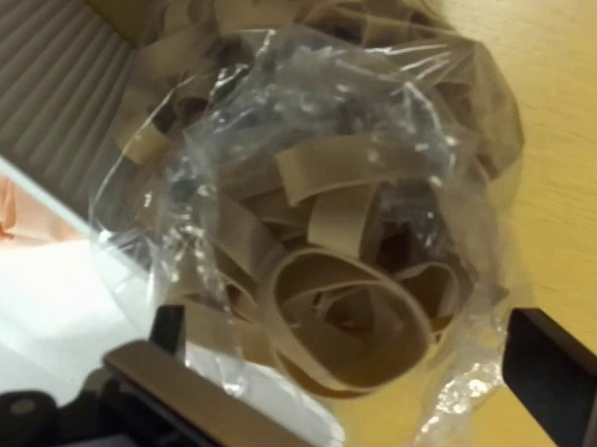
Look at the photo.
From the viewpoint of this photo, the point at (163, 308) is 148 mm away.
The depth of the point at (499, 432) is 527 mm.
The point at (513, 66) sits 336 mm from the camera.
